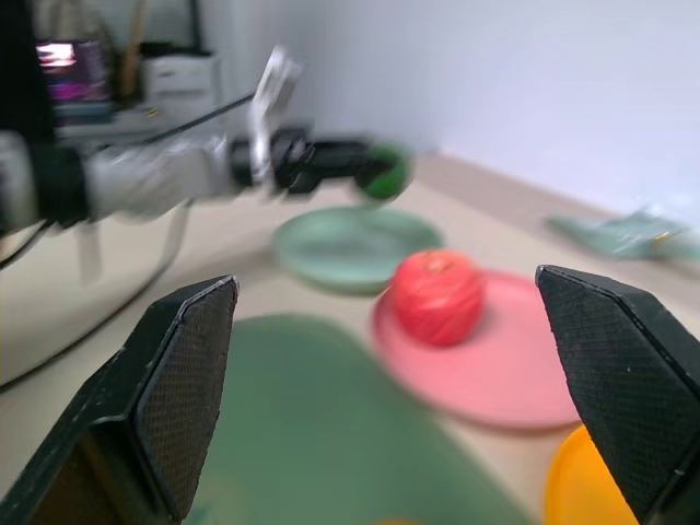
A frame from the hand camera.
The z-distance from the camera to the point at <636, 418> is 0.068 m.
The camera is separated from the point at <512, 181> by 0.768 m.
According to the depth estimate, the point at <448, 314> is 0.328 m from the camera.
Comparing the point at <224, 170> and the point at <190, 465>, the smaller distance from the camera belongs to the point at <190, 465>.
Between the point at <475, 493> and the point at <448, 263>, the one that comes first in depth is the point at <475, 493>.
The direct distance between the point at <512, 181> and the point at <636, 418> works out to 0.764 m.
